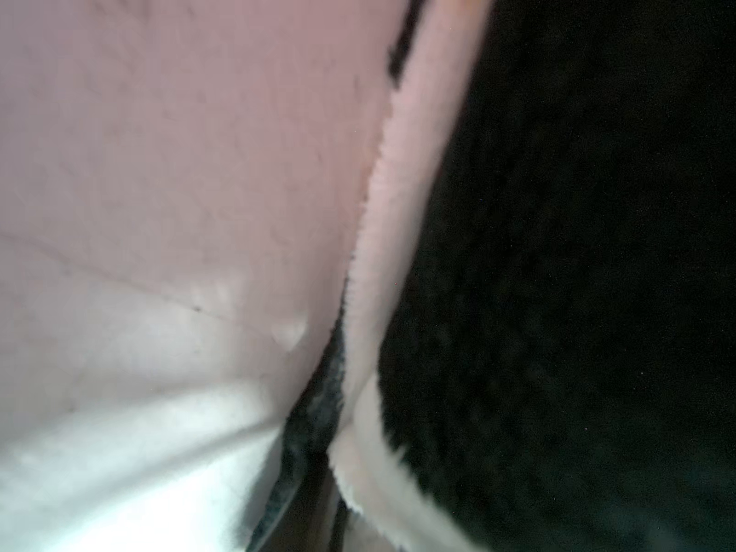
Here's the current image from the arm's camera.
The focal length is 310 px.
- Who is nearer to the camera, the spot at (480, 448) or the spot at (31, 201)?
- The spot at (31, 201)
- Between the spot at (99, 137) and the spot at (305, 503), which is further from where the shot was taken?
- The spot at (305, 503)
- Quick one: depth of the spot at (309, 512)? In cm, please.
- 7.1 cm
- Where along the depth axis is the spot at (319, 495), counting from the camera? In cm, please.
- 7.4 cm
